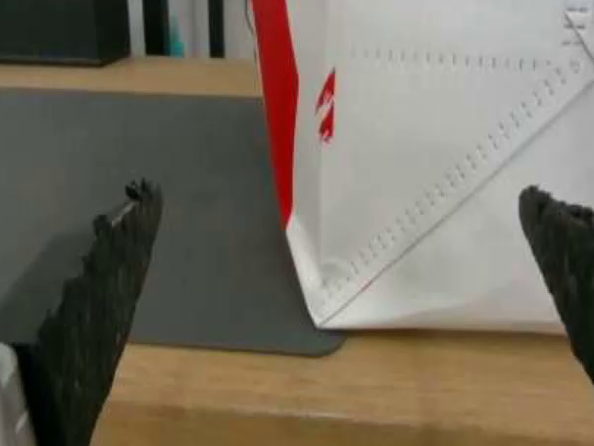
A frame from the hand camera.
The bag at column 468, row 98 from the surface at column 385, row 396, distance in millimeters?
99 mm
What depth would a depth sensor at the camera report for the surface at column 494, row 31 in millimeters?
179 mm
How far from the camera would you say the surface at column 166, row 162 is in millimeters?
426 mm
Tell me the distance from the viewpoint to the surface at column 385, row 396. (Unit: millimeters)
205 mm
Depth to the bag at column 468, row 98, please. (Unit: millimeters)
186 mm
